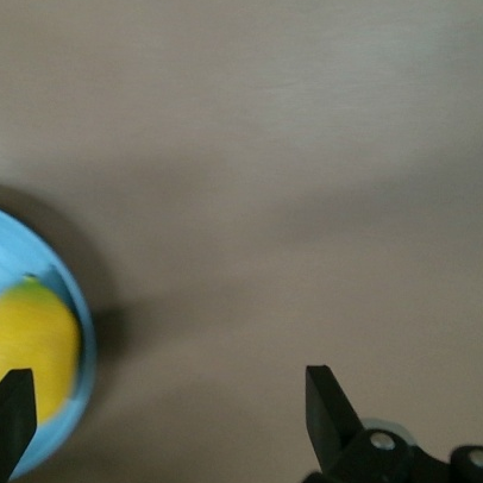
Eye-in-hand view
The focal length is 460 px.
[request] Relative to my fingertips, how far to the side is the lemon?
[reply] Left by 87 mm
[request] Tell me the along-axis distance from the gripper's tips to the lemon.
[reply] ~93 mm
